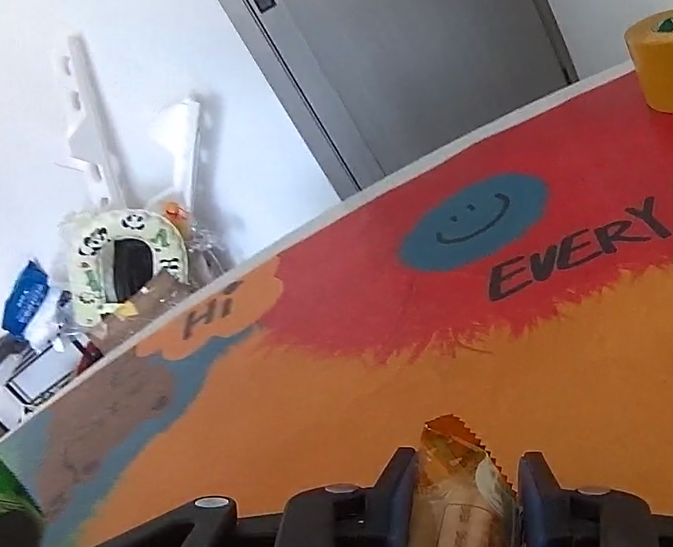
> How much farther off is pixel <470, 62> than pixel <482, 169>?
[a] 136 centimeters [b] 254 centimeters
[a] 136 centimeters
> Estimate the distance between the camera and pixel <592, 86>.
[a] 7 centimeters [b] 12 centimeters [c] 42 centimeters [d] 23 centimeters
[c] 42 centimeters
> Length of the straight line joining pixel <522, 54> and pixel <534, 267>?
[a] 89 centimeters [b] 169 centimeters
[b] 169 centimeters
> What's the length of the vector from pixel <132, 272> to pixel <207, 427>?
[a] 150 centimeters [b] 81 centimeters [c] 24 centimeters [d] 44 centimeters
[a] 150 centimeters
> Any idea how far pixel <592, 86> is from pixel <470, 62>?
[a] 145 centimeters [b] 71 centimeters [c] 101 centimeters
[a] 145 centimeters
